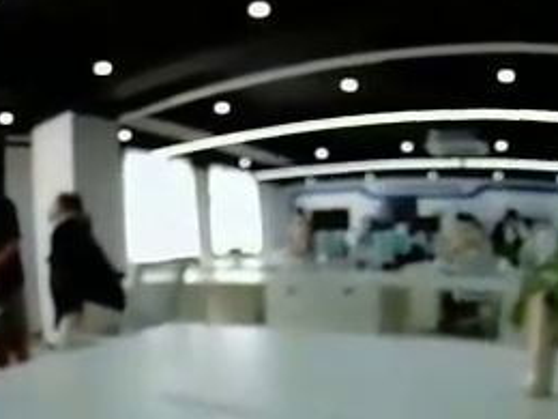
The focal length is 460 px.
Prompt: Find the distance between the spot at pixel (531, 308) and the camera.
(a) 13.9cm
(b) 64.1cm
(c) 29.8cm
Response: b

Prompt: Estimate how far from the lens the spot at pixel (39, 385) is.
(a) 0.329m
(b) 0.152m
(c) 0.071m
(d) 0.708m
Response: d

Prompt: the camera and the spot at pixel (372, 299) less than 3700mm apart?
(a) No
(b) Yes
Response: b

